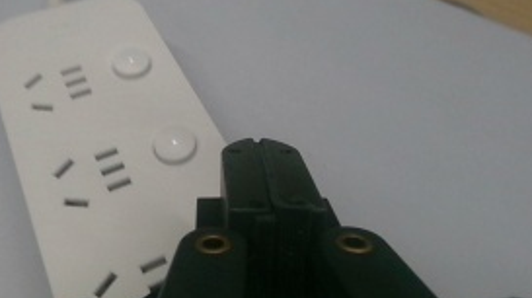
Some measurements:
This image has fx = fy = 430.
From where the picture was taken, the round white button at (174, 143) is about 0.145m away.
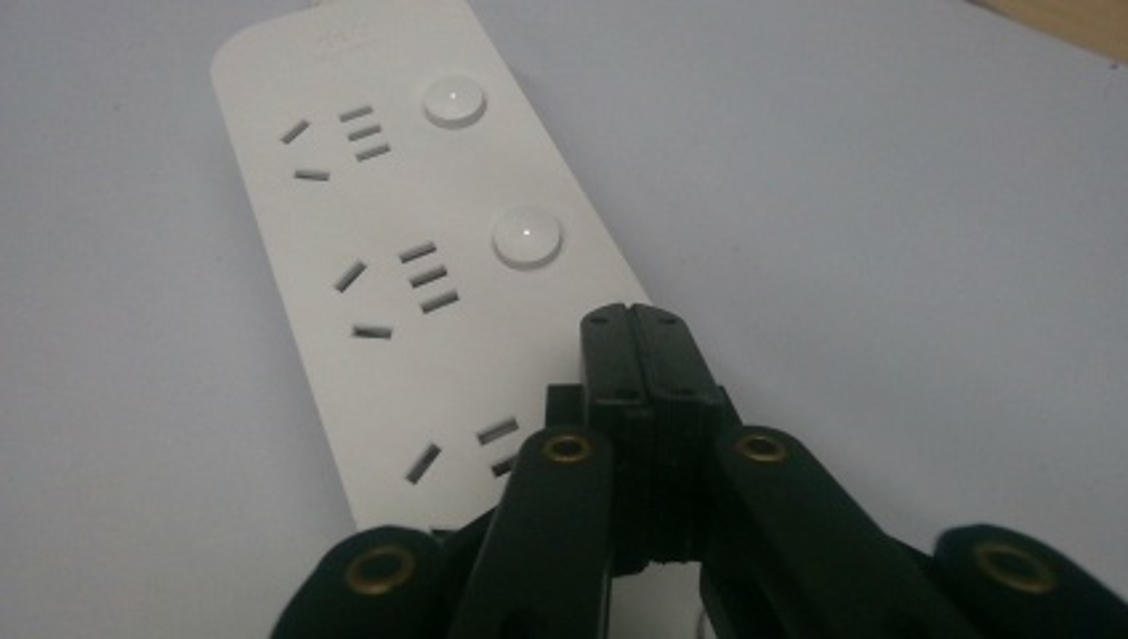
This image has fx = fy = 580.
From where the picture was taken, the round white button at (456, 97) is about 0.138m away.
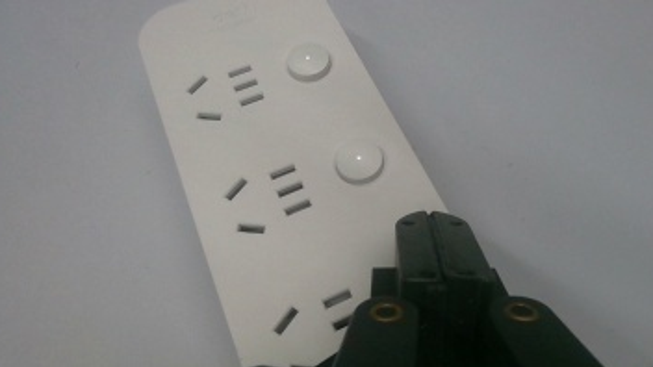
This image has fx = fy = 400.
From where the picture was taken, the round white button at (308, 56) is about 0.136m away.
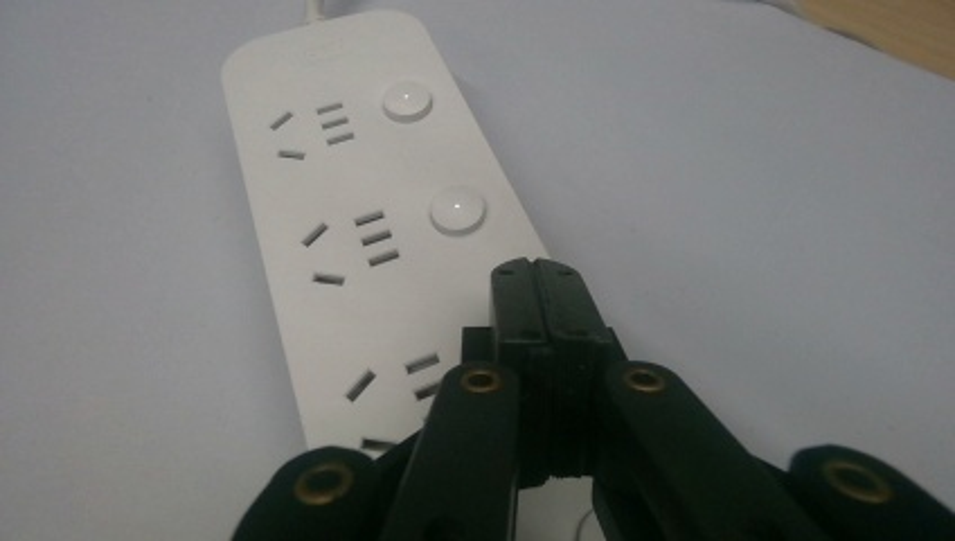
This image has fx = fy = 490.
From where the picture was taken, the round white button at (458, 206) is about 0.129m away.
